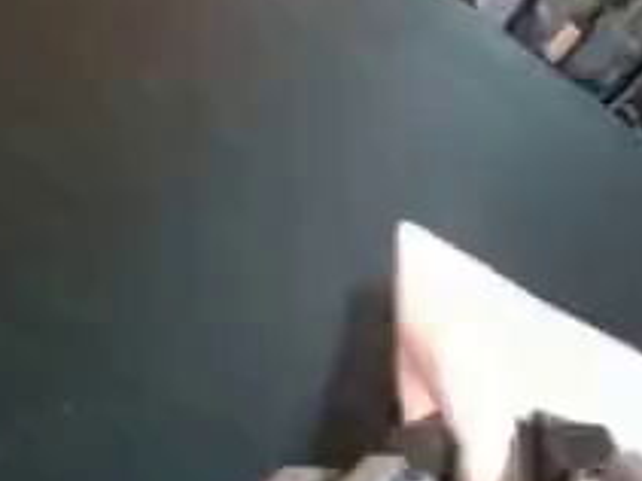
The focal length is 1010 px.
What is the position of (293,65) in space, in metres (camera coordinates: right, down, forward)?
(-0.010, -0.069, 0.401)

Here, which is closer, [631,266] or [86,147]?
[86,147]

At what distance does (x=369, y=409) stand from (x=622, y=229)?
256 millimetres

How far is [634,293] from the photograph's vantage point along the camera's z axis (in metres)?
0.43

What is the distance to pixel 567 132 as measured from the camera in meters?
0.53

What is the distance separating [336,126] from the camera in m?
0.38

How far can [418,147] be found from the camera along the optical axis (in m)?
0.41

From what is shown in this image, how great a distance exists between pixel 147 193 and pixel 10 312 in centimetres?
6.9

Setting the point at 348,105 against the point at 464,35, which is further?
the point at 464,35

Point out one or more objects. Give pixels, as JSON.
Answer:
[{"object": "white cloth", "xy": [515, 357]}]

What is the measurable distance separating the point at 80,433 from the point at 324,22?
0.915 feet

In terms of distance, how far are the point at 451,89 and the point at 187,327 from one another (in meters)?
0.27

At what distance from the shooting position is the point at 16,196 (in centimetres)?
25.1

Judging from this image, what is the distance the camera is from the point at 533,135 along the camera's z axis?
502 millimetres

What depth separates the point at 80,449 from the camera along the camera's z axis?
0.21 meters

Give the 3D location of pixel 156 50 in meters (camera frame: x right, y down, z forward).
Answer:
(-0.054, -0.064, 0.344)

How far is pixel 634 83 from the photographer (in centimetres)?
223.5

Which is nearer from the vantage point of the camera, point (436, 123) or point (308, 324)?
point (308, 324)
